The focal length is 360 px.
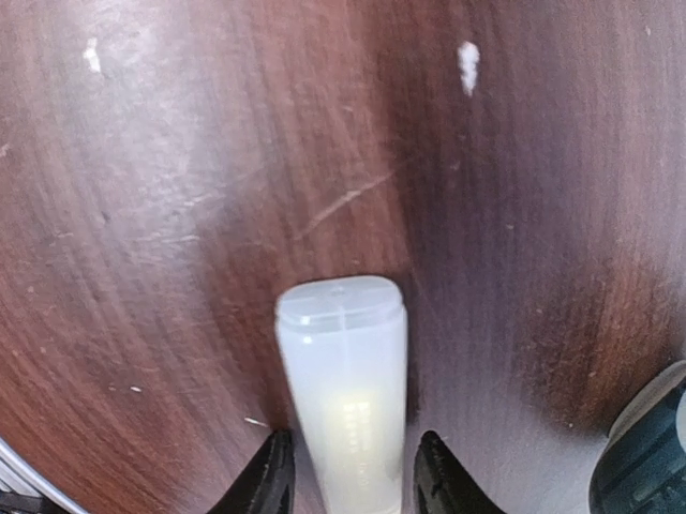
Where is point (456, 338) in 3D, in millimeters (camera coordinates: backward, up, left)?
(-82, -20, -25)

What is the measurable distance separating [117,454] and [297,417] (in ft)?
0.224

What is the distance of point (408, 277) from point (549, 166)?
0.037 m

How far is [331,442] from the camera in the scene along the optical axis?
0.077 meters

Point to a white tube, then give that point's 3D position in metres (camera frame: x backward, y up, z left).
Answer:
(343,387), at (-0.071, -0.027, 0.001)

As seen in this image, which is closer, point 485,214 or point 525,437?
point 485,214

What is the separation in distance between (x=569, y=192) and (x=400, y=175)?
3.9 cm

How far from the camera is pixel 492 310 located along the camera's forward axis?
79mm

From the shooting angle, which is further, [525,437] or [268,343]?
[525,437]

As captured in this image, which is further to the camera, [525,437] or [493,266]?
[525,437]

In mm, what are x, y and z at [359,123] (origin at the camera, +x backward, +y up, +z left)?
(-57, 22, -2)

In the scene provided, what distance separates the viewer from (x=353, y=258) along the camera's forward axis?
2.71 inches

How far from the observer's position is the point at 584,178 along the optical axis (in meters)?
0.067

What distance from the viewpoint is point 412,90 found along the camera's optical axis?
0.056 meters

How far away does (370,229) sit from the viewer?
66 millimetres

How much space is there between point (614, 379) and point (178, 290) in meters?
0.147

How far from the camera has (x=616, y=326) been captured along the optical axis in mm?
92

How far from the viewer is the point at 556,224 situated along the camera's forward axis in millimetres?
71
